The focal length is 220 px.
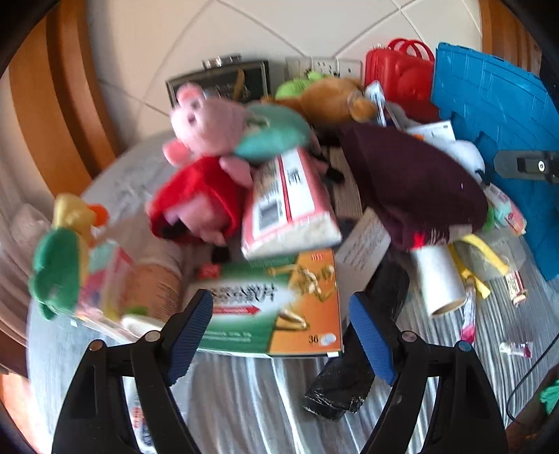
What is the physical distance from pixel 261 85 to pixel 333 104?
30.6cm

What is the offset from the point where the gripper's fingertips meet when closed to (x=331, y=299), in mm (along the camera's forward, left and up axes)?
(21, -39, -12)

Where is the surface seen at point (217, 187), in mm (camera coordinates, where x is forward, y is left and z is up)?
(197, 58, 47)

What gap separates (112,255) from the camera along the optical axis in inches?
6.53

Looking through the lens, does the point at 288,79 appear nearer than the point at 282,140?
No

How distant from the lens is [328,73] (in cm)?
51.7

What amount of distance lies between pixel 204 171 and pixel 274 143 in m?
0.084

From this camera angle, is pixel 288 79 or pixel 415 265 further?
pixel 288 79

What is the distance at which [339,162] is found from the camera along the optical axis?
0.288 metres

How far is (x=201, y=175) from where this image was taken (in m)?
0.196

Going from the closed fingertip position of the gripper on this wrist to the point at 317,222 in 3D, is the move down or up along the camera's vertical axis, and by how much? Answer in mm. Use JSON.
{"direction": "up", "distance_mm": 46}

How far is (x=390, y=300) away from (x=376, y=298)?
0.014 metres

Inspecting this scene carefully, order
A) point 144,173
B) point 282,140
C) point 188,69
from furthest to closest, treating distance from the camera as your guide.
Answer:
point 188,69
point 144,173
point 282,140

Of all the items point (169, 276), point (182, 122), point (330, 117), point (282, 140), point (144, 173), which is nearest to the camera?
point (182, 122)

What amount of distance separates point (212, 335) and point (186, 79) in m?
0.578

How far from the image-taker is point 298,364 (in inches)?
6.24

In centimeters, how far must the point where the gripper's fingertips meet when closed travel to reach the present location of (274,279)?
4.6

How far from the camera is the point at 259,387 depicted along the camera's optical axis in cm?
14.8

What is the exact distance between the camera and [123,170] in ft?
1.469

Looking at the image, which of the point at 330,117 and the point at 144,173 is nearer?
the point at 330,117

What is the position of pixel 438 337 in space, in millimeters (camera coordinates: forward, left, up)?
(154, -162, -102)

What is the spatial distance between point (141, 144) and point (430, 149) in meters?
0.765

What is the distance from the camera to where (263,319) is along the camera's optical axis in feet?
0.511

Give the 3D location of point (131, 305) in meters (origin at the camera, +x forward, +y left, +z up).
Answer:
(0.145, 0.124, -0.058)

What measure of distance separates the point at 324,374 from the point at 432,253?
0.497ft

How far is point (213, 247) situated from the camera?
22.9 cm

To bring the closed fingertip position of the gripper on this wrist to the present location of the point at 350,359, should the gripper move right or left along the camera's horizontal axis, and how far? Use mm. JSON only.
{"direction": "right", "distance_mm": 56}
